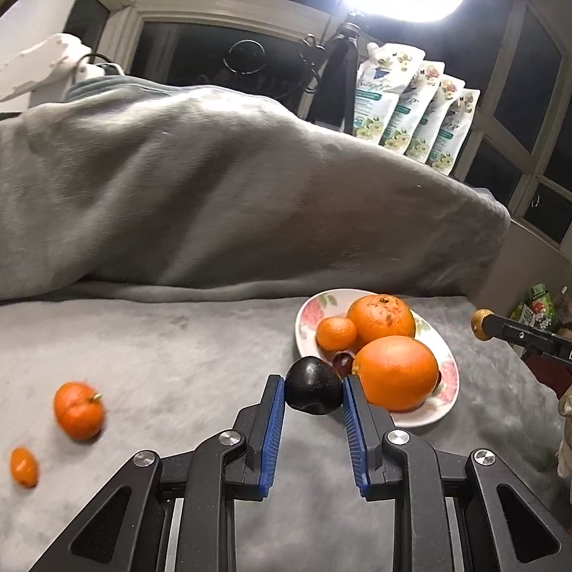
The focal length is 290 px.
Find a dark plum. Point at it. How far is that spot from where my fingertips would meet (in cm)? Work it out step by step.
Where the fingertips would meet: pixel (313, 384), depth: about 13.1 cm
Dark plum: pixel (313, 385), depth: about 11.5 cm
Ahead = object depth - fingertip depth = 11.5 - 13.1 = -1.6 cm
Right of the fingertips: about 0.0 cm
Down from the fingertips: about -0.4 cm
Distance = sqrt(ahead^2 + right^2 + down^2) = sqrt((-1.6)^2 + 0.0^2 + (-0.4)^2) = 1.6 cm
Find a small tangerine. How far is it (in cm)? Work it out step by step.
Position in the image: (336, 333)
Opposite edges: (315, 338), (356, 330)
Size in the image = sqrt((356 - 315)^2 + (338 - 330)^2) = 42 px
Actual size: about 3.8 cm
Depth = focal length * actual size / size in the image = 290 * 3.8 / 42 = 26.2 cm
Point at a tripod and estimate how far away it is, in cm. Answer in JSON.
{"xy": [334, 65], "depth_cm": 28.2}
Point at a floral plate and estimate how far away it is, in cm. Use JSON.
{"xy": [448, 373], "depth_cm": 27.9}
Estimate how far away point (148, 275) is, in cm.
27.2
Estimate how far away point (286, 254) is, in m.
0.315
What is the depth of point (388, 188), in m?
0.304
